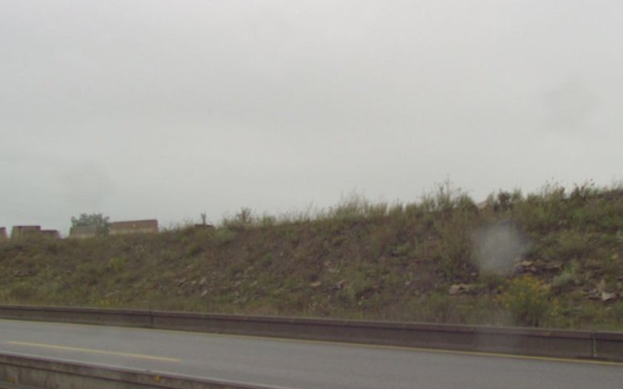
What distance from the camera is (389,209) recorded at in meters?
30.3

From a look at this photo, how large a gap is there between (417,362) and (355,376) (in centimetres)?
200

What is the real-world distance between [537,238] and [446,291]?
3.32 m

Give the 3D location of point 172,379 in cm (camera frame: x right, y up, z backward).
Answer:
(-193, -250, -1083)

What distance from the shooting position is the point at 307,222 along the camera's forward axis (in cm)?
3286

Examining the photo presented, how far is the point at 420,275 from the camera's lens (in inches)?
973

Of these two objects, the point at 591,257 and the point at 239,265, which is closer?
the point at 591,257

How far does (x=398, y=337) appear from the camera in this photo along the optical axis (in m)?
14.9

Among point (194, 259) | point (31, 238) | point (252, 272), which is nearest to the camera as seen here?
point (252, 272)

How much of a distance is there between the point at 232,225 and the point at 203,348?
20527mm

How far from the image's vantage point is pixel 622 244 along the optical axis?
21373mm

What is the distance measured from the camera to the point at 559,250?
22342 mm

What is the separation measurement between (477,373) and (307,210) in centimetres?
2268

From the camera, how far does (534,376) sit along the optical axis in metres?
10.4

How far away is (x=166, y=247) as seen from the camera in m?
37.5

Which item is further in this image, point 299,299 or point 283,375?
point 299,299

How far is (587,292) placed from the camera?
20.1 metres

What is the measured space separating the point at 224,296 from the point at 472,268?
1028cm

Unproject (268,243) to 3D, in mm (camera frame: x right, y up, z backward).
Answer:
(-1748, -1975, -31998)

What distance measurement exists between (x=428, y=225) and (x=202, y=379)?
58.7 ft

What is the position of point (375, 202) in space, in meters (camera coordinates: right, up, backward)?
(2.51, -0.32, -30.42)

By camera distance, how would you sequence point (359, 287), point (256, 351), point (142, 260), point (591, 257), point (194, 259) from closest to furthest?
point (256, 351) → point (591, 257) → point (359, 287) → point (194, 259) → point (142, 260)
